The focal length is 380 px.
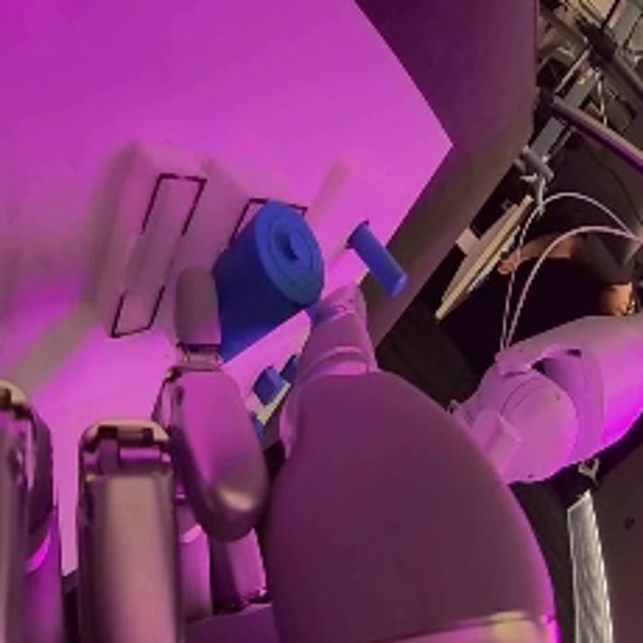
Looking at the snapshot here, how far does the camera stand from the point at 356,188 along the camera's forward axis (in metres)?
0.22

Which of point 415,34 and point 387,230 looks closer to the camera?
point 415,34

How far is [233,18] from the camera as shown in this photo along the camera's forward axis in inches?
3.84

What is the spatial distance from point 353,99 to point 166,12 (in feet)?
0.34

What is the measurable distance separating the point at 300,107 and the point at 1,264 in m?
0.12

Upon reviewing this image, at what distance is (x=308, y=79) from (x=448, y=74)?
0.14 m

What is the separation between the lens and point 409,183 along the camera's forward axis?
289 mm

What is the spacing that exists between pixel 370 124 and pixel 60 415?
0.19 m

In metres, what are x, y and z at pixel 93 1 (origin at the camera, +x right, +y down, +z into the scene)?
(-0.048, -0.061, 0.065)

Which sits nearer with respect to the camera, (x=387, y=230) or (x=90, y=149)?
(x=90, y=149)

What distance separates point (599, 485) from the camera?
8.170 feet

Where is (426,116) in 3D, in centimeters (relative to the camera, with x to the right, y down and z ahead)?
(7.1, -11.0, 23.9)

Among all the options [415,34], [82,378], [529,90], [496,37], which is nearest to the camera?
[82,378]

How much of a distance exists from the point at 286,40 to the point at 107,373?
5.15 inches

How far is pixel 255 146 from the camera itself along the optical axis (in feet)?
0.46

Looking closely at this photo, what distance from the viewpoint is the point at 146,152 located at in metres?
0.10

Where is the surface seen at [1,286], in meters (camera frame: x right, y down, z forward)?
(-0.091, -0.011, 0.084)

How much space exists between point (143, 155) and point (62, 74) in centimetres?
3.2

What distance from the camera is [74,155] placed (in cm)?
8.4

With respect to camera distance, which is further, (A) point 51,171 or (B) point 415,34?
(B) point 415,34

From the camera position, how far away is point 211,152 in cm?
12.4

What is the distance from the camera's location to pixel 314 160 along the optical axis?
176mm

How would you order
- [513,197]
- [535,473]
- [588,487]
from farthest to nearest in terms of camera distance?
[588,487] > [513,197] > [535,473]
